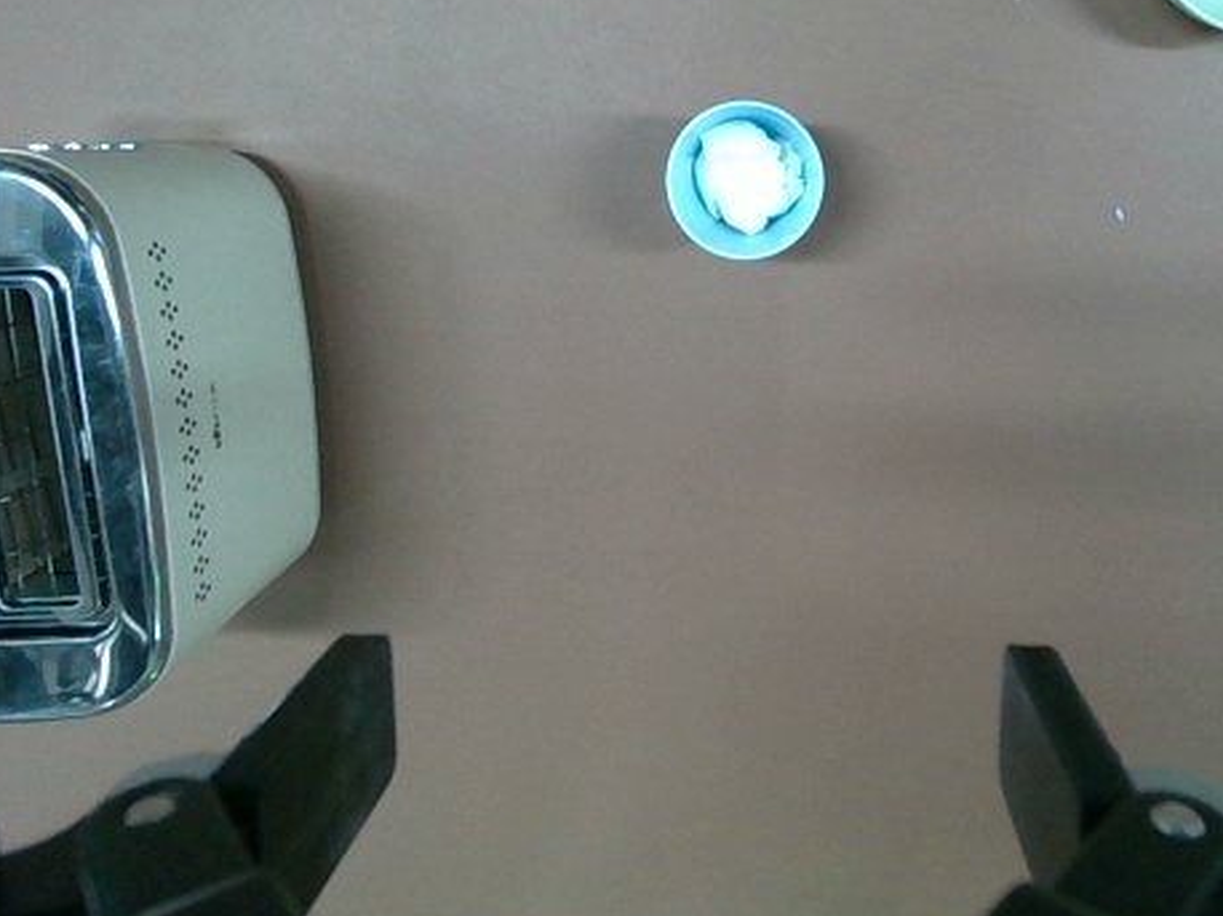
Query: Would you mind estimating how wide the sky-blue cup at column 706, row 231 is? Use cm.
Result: 8.0
